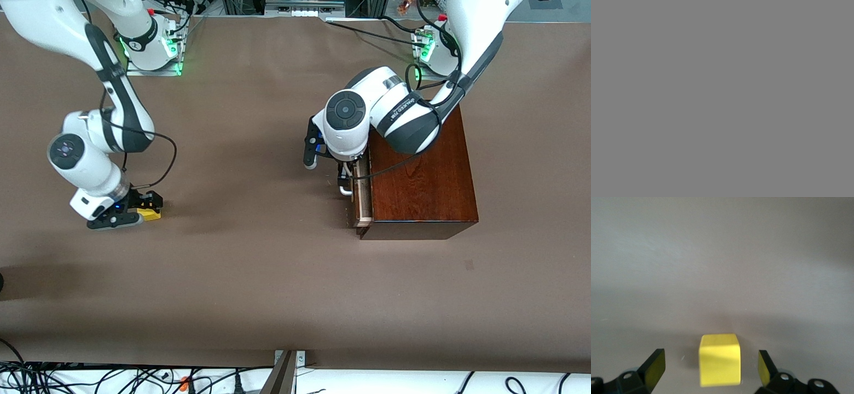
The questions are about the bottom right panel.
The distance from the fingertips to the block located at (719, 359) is 3.3 cm.
